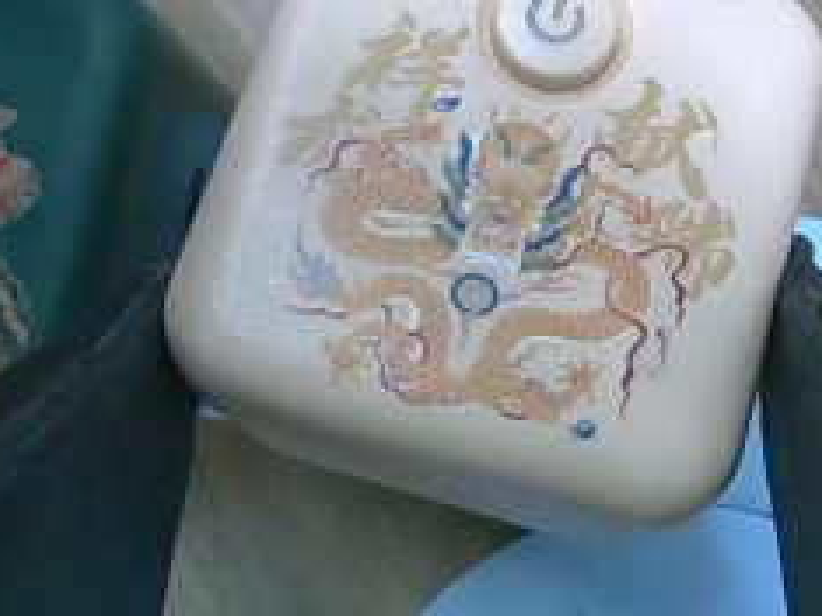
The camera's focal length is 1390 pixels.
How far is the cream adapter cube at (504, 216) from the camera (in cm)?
13.4
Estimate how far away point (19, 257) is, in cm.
15.3
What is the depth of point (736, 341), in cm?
13.0
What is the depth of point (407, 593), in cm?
22.4
